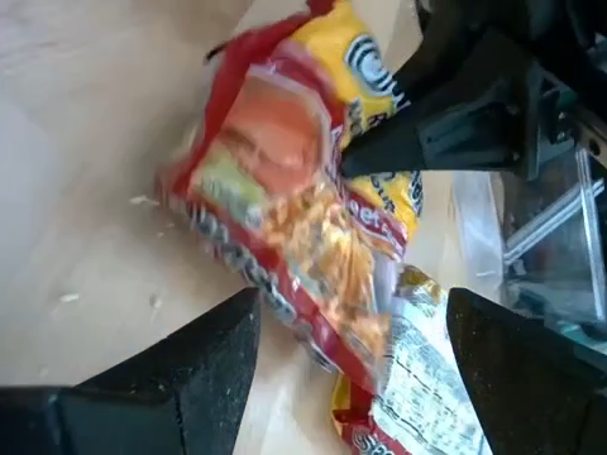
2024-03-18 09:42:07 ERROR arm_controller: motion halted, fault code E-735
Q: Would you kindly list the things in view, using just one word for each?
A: Packets, gripper, container, surface
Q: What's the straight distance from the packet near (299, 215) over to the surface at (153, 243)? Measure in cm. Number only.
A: 4.8
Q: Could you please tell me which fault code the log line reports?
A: The log line reports fault code E-735.
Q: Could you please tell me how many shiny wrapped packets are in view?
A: There are two shiny wrapped packets in view.
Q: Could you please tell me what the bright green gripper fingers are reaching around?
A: The gripper fingers are actually black rather than bright green, and they are around a colourful shiny wrapper.
